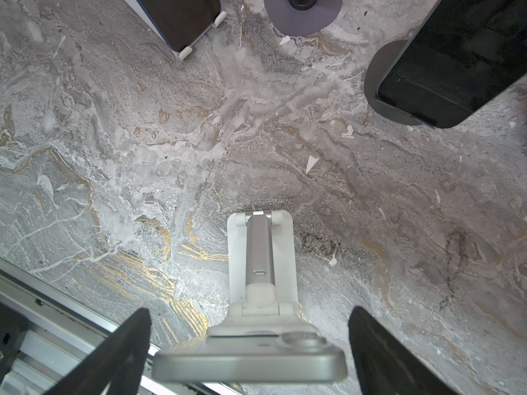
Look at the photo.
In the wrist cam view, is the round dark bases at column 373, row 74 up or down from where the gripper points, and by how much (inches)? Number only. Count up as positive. 3.5
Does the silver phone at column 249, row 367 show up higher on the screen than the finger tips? no
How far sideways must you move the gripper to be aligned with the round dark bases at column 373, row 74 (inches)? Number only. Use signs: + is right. 5.3
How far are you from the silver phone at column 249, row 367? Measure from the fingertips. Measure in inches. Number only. 0.9
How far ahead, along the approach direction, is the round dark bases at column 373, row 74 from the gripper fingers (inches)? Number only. 7.7
